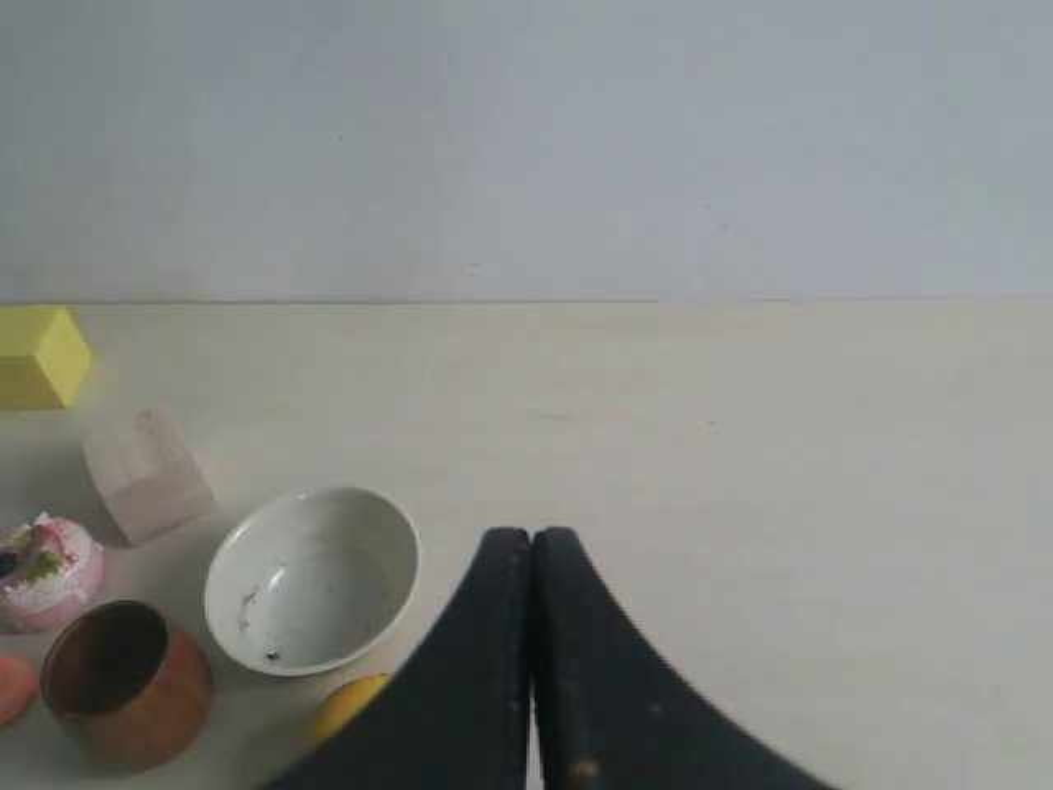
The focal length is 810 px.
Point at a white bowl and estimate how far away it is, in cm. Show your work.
Pixel: (313, 576)
Opposite edges: (261, 509), (364, 650)
Apparent span = sqrt((364 - 261)^2 + (650 - 509)^2) = 175 px
Actual span ≈ 10.9 cm
Distance = focal length * actual span / apparent span = 810 * 10.9 / 175 = 50.5 cm
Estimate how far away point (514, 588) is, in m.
0.10
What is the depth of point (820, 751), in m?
0.45
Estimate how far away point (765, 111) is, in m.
0.58
